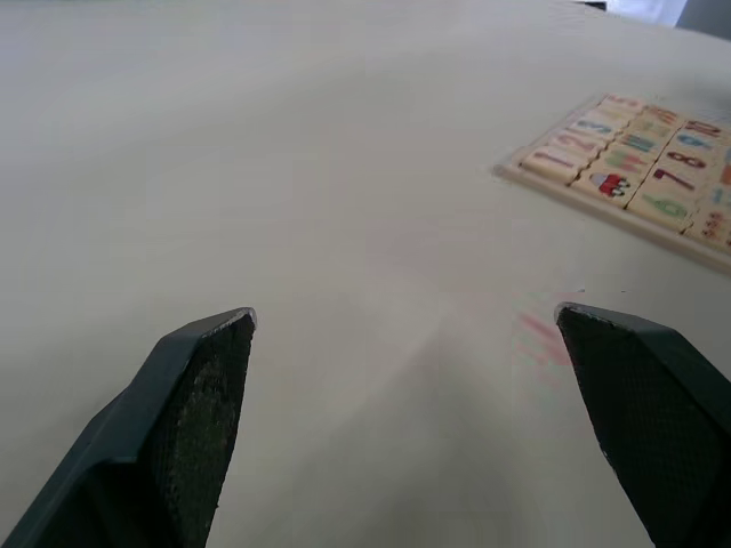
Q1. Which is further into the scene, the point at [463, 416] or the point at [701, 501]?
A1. point at [463, 416]

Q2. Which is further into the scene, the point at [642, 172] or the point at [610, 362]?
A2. point at [642, 172]

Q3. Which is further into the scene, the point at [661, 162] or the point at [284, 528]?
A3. point at [661, 162]

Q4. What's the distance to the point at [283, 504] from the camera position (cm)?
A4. 9.9

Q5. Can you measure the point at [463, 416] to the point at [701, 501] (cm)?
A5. 6.7

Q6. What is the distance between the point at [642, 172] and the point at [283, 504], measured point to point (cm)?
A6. 25.1

